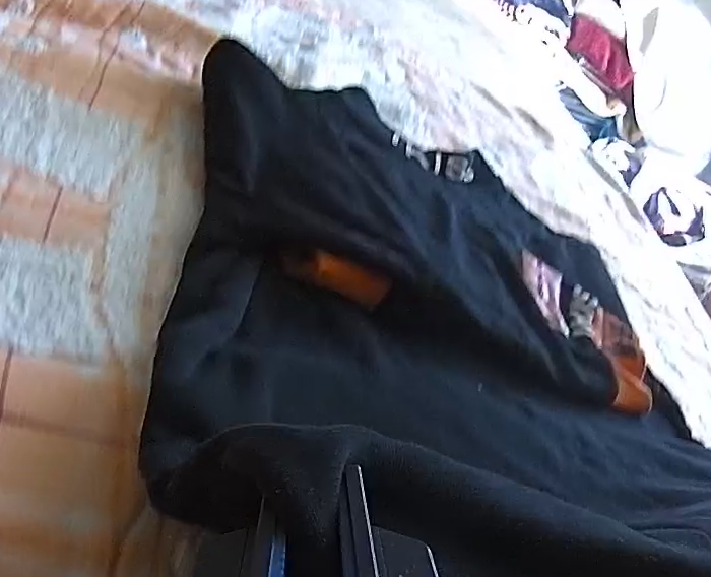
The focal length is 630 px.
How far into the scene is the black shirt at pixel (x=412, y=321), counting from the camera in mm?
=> 319
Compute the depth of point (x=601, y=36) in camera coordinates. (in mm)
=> 1729
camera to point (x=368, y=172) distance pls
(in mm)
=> 386
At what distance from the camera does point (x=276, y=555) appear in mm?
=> 87
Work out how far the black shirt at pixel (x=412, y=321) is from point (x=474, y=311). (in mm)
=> 36
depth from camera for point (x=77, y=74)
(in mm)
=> 318
